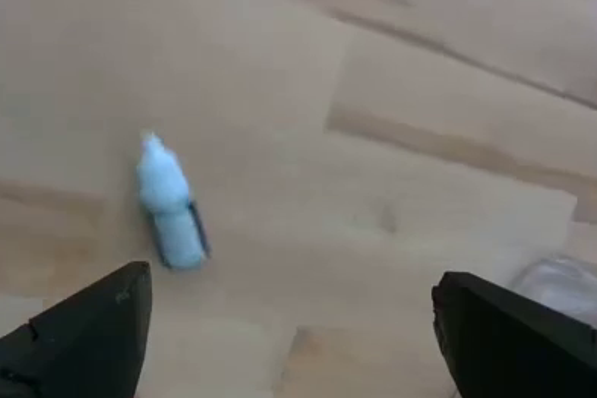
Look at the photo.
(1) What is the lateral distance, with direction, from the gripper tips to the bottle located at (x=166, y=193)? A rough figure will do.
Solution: Left: 4 cm.
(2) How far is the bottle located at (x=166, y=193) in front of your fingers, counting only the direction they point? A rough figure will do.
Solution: 7 cm.
